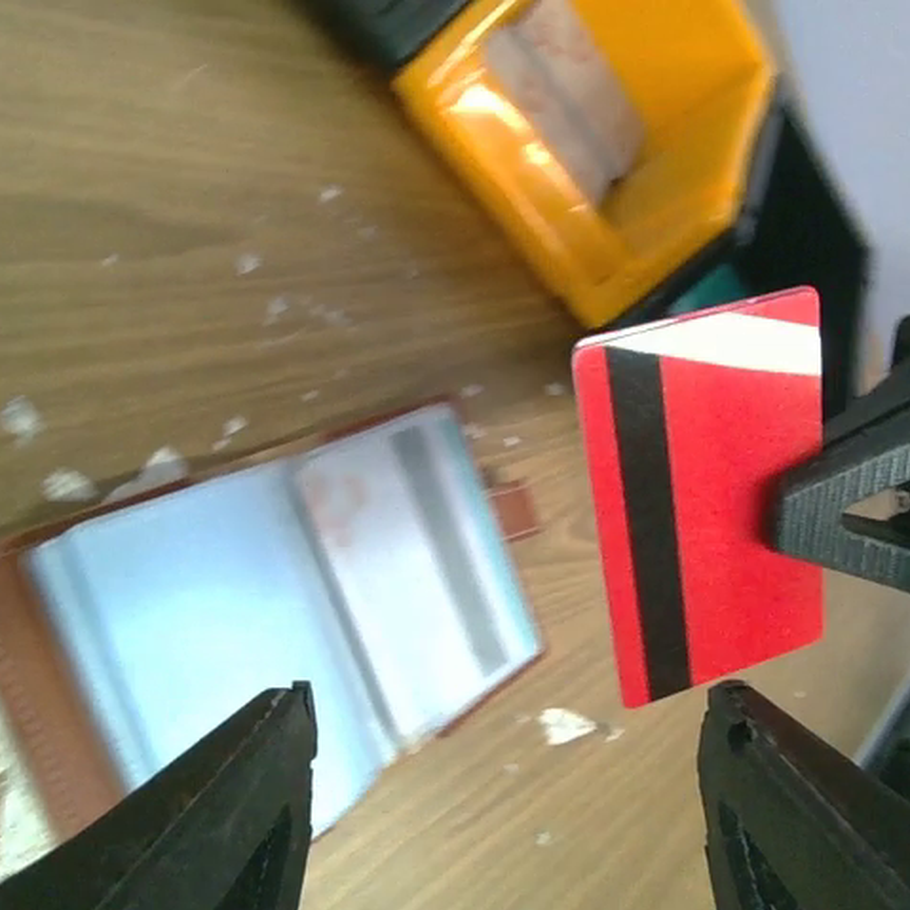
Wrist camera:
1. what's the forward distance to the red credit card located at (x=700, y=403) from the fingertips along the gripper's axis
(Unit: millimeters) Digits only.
70
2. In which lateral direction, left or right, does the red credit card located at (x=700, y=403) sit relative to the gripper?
right
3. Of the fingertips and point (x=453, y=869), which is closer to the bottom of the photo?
point (x=453, y=869)
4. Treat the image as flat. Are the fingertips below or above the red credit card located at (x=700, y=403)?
below
